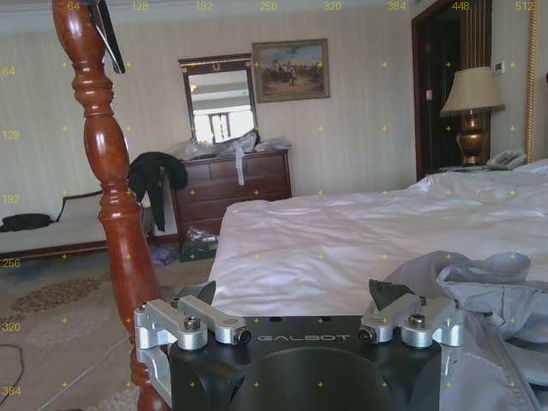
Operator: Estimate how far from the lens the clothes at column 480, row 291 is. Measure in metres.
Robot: 0.42
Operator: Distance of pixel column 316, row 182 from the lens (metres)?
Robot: 3.90
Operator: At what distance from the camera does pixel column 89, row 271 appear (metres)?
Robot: 3.03
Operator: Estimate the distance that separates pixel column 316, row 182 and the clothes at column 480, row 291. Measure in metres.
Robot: 3.51
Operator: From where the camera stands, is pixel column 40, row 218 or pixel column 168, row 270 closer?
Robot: pixel column 168, row 270
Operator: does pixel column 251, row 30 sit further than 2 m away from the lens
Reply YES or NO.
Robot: YES
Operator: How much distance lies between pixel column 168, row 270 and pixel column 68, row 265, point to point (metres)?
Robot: 1.20
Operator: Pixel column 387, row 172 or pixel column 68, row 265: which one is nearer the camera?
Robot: pixel column 68, row 265
